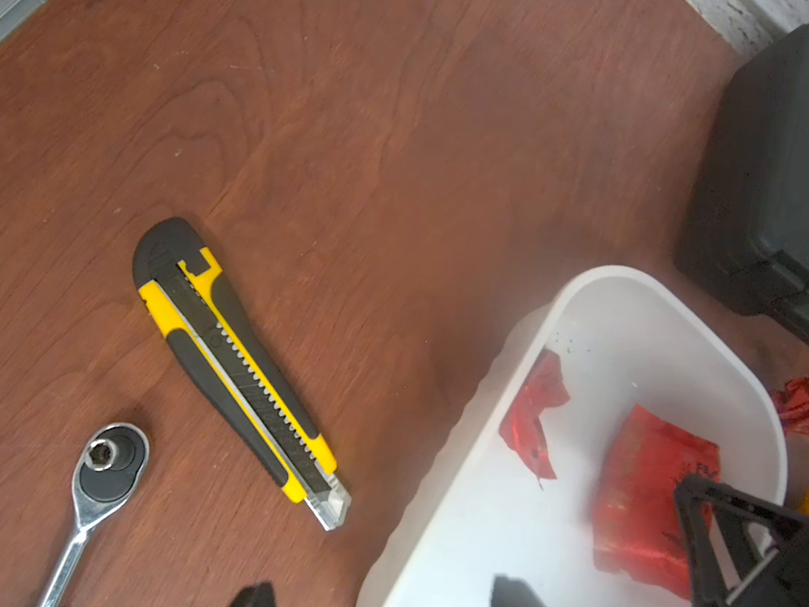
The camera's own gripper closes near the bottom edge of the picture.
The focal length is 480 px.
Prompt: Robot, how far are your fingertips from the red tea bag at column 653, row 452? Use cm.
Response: 24.3 cm

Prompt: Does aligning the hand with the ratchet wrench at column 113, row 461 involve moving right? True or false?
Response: false

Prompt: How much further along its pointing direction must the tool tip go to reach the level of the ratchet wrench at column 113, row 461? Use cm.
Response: 8.9 cm

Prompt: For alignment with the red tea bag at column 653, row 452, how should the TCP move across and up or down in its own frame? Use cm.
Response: right: 15.5 cm, then down: 10.3 cm

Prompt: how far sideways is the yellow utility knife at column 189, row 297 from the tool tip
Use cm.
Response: left: 9.7 cm

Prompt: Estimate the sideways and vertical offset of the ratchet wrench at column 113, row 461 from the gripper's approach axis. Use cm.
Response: left: 11.2 cm, then down: 4.8 cm

